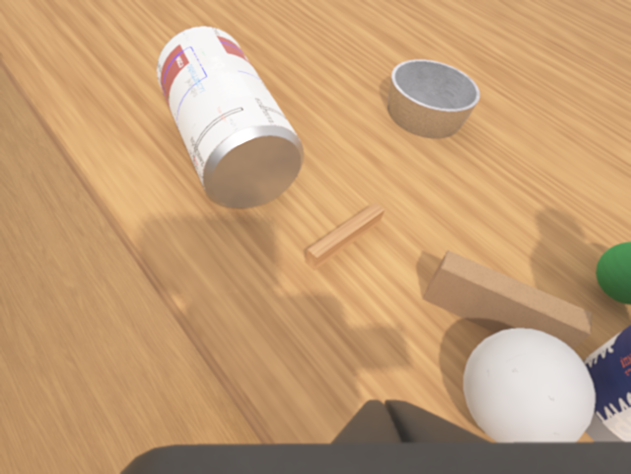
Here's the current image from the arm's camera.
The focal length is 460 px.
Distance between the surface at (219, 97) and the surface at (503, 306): 8.0 inches
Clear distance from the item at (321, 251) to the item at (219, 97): 1.7 inches
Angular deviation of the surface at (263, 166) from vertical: 0 deg
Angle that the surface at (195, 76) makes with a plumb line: 58 deg
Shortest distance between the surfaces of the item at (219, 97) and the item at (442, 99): 4.3 inches
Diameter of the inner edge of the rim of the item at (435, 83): 2.7 inches
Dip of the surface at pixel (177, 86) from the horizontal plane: 57 deg
